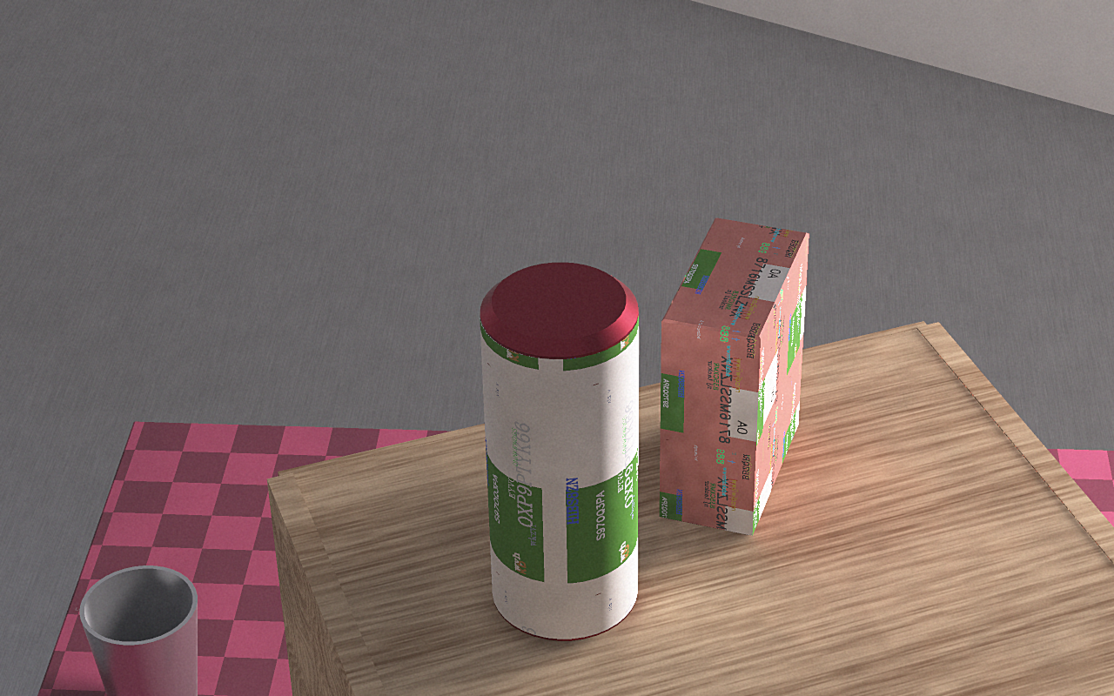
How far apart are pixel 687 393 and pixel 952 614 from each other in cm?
12.5

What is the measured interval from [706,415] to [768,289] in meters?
0.051

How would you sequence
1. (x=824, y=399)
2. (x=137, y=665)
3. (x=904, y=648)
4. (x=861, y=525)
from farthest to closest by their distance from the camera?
(x=137, y=665), (x=824, y=399), (x=861, y=525), (x=904, y=648)

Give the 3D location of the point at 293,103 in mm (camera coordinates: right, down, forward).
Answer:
(-454, -422, 4000)

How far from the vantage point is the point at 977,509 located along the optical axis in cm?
88.8

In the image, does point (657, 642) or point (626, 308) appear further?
point (657, 642)

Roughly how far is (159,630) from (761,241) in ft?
2.610

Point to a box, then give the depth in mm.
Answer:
[731, 374], 836 mm

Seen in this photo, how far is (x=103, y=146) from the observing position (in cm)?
389.5

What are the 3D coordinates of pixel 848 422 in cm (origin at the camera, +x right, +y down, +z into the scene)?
(11.7, 3.0, 93.3)

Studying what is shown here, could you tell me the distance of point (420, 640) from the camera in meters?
0.835

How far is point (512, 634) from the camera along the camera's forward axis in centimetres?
83.7

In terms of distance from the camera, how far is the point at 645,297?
3.512 m

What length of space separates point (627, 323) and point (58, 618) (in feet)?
7.605

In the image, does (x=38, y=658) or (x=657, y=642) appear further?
(x=38, y=658)

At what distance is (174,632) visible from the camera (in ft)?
4.850

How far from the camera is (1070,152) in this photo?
3.825 m

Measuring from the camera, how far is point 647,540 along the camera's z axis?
877 mm
